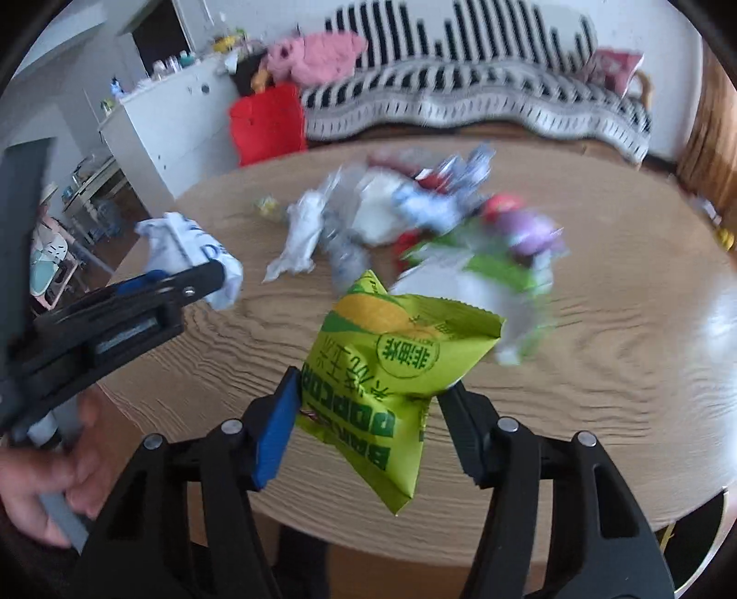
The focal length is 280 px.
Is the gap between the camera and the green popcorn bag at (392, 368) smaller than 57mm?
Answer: No.
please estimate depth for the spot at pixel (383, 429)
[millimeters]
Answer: ~85mm.
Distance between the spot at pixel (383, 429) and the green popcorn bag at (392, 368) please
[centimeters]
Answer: ~2.0cm.
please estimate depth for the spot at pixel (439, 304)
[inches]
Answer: ~4.0in.
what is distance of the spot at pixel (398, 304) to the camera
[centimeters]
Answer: ~10.7cm.
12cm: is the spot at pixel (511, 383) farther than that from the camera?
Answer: Yes.
